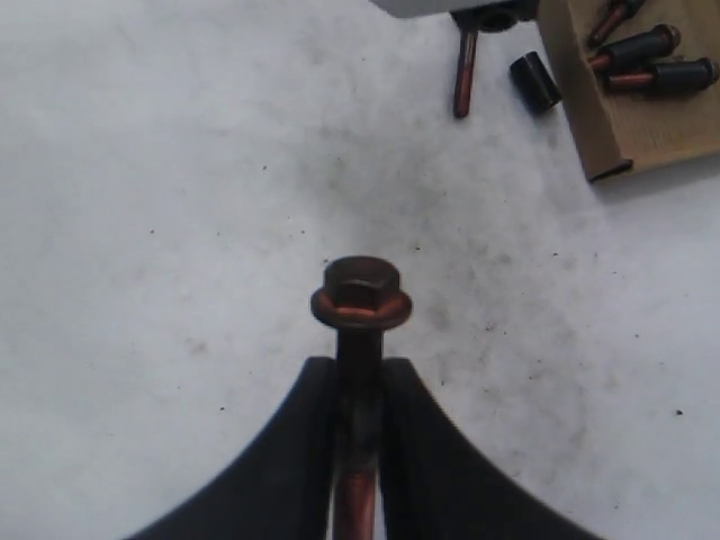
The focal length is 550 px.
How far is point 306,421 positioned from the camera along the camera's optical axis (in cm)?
8.8

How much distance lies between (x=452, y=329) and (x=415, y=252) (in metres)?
0.05

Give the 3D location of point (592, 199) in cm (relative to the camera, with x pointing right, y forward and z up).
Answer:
(14.2, 34.0, 2.8)

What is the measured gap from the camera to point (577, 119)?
334 millimetres

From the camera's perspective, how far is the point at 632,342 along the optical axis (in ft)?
1.08

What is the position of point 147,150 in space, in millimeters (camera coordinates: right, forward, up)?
(-116, 303, 52)

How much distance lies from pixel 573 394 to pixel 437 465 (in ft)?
0.89

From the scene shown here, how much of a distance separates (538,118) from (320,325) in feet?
0.60

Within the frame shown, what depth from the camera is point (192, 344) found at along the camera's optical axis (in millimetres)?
291

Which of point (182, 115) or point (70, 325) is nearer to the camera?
point (70, 325)

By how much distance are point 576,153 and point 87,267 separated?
0.948ft

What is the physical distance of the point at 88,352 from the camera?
28.3 centimetres

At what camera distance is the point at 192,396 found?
0.942 feet

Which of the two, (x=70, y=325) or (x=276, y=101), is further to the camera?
(x=276, y=101)

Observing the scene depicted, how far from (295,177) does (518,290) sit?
145mm

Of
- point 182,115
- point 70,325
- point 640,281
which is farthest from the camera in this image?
point 640,281

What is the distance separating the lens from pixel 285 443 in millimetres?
82

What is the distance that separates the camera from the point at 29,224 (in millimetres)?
287

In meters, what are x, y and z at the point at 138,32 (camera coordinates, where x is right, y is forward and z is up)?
(-0.124, 0.312, 0.120)

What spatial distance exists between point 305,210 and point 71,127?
0.432 feet

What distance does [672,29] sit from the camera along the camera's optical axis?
0.35 meters

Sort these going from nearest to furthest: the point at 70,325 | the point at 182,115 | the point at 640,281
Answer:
the point at 70,325, the point at 182,115, the point at 640,281

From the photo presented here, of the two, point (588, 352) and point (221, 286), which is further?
point (588, 352)
